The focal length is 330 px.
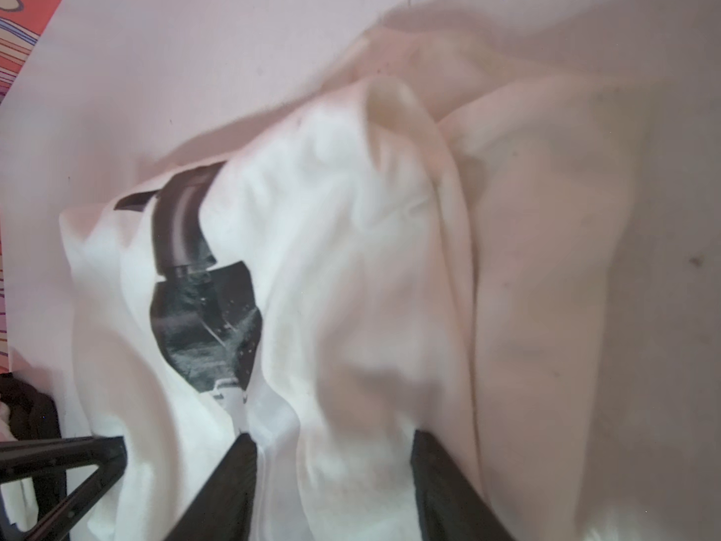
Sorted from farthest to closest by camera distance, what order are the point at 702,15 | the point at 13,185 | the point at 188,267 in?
the point at 13,185
the point at 188,267
the point at 702,15

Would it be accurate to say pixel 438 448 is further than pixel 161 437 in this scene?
No

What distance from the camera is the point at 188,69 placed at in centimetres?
18.3

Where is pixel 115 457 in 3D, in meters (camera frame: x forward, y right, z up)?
(0.176, -0.136, -0.097)

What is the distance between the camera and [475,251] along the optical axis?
94 mm

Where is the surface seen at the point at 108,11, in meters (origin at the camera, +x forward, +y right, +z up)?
(0.241, -0.200, 0.193)

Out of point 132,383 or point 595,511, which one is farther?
point 132,383

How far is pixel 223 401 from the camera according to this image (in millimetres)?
139

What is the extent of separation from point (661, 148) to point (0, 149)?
0.752m

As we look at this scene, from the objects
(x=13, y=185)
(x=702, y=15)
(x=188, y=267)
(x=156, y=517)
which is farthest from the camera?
(x=13, y=185)

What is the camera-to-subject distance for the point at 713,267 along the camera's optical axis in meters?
0.082

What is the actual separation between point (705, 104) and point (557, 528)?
4.04 inches

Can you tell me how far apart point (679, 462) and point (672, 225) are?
52 millimetres

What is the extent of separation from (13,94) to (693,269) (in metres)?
0.681

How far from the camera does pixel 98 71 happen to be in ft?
0.841

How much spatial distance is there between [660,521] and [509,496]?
0.033 m

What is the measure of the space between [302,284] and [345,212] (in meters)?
0.025

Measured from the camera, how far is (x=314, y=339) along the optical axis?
3.99 inches

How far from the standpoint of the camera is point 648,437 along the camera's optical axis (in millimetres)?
90

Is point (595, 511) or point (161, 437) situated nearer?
point (595, 511)

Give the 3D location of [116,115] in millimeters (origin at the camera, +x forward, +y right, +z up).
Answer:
(238, -188, 112)

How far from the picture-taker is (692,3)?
0.262ft

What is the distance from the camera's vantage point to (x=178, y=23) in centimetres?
18.7
